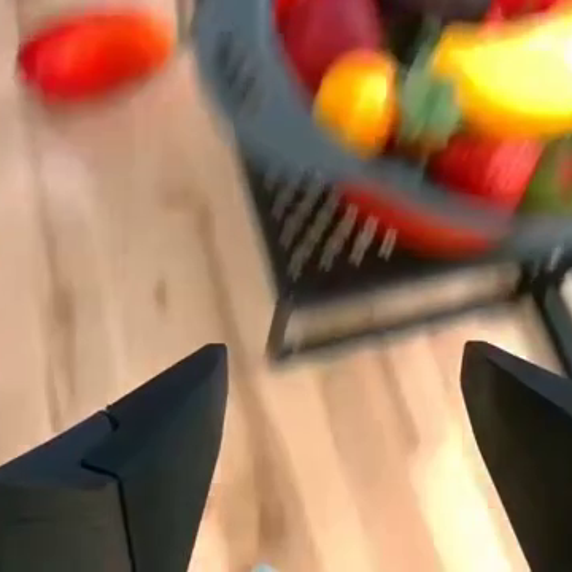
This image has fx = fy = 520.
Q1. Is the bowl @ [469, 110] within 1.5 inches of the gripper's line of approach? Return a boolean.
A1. false

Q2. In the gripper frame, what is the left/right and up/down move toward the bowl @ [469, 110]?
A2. Move 4.8 centimeters right and 4.9 centimeters up.

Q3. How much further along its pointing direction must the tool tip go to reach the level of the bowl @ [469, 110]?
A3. About 10.2 centimeters, forward only.

